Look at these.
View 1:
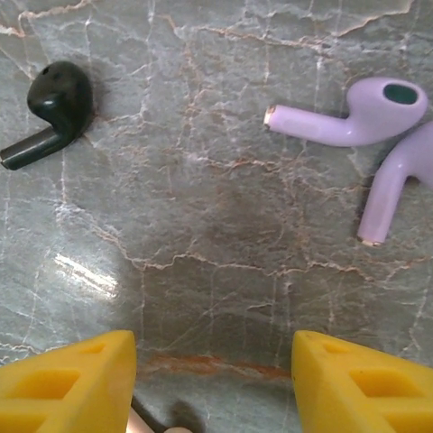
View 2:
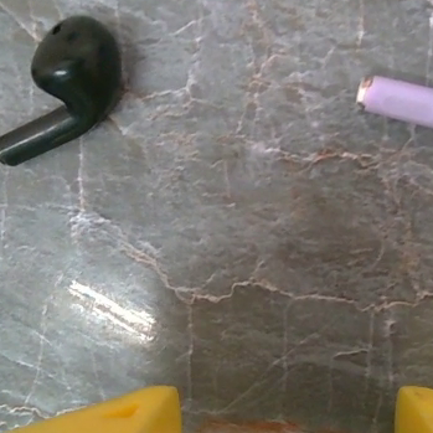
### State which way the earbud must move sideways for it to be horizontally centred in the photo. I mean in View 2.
Right.

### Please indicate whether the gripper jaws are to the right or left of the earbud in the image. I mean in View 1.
Right.

